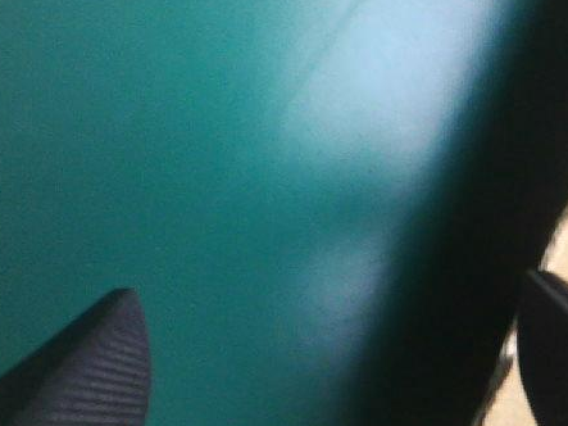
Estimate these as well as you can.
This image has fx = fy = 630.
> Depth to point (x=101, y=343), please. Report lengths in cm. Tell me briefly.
It's 10.1cm away.
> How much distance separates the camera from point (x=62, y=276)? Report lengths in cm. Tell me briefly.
Roughly 17.2cm.
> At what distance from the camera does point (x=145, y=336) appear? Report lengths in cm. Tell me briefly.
Point (x=145, y=336) sits about 12.1cm away.
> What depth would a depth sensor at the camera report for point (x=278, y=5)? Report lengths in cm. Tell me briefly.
That's 16.0cm.
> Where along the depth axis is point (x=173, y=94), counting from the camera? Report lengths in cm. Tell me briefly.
16.4cm.
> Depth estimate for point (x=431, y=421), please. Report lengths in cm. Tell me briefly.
Roughly 19.0cm.
